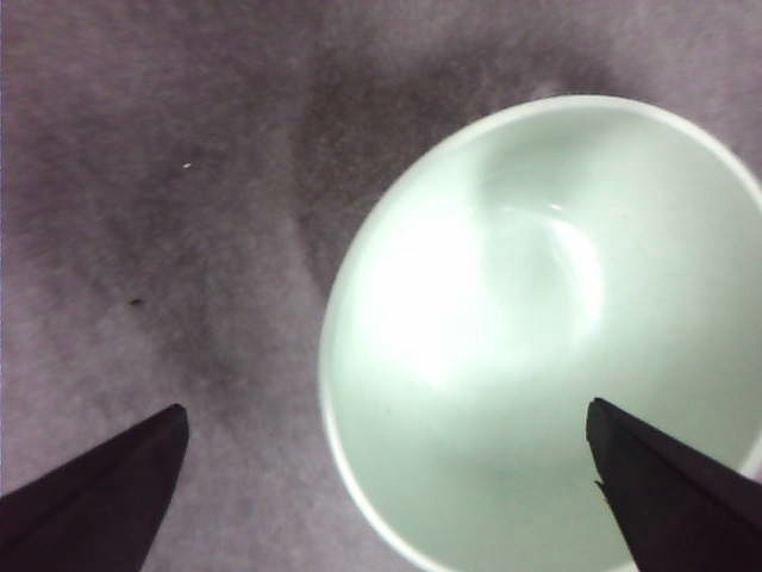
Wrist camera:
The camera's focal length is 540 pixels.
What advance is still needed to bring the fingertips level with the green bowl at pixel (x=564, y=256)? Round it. 3 in
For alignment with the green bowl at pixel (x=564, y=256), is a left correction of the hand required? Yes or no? no
